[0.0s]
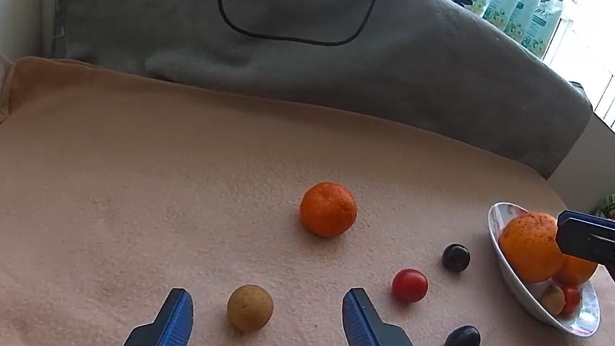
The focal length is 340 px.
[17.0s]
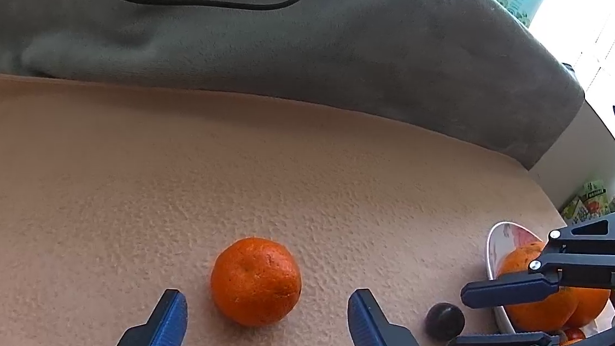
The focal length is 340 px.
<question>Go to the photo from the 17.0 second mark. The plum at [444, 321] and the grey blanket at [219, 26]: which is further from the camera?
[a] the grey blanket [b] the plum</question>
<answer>a</answer>
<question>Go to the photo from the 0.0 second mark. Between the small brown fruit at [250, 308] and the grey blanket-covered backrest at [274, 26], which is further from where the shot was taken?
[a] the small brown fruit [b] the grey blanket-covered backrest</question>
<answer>b</answer>
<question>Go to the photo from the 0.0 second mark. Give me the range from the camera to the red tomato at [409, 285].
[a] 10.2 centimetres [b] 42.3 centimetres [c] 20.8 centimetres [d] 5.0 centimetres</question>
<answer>c</answer>
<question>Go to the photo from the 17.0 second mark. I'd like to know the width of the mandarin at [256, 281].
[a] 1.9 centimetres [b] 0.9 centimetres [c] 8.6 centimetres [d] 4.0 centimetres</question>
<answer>d</answer>
